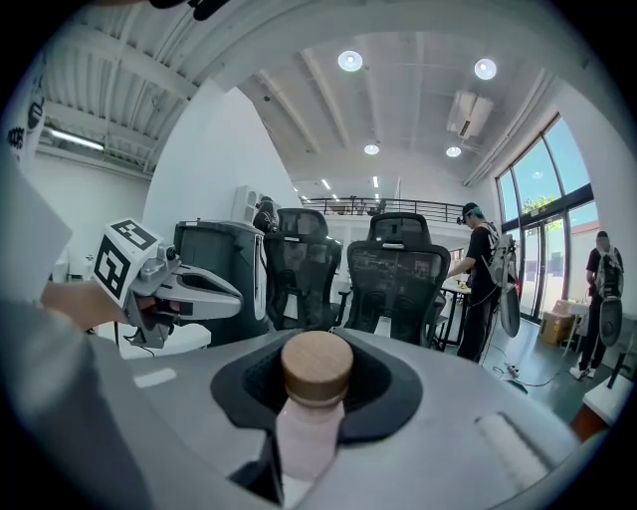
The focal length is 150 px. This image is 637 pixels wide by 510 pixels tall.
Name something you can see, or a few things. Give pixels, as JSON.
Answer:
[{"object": "round wooden cap", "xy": [317, 367]}, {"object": "pale pink bottle", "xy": [309, 438]}]

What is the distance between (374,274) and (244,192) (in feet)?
7.65

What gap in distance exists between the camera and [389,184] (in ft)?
17.05

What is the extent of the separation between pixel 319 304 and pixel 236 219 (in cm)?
200.5

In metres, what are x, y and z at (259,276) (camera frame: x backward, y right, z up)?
(-1.203, -0.493, -0.183)

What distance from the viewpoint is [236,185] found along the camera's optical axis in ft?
7.08

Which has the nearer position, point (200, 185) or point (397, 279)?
point (397, 279)

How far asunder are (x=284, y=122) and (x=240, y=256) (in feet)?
18.31

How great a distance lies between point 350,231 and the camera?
18.070 feet

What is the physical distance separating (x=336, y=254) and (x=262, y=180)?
103.20 inches

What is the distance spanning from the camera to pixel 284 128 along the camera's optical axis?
4.42 meters

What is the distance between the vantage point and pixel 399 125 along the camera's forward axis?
3.53 m

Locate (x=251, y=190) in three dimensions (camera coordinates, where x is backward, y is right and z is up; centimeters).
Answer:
(-224.2, -109.9, 105.1)

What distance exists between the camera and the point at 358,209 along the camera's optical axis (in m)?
5.62

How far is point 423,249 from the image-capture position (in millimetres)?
579

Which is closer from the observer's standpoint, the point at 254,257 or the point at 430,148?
the point at 254,257

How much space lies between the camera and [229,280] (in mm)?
897

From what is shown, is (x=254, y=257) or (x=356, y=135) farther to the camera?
(x=356, y=135)
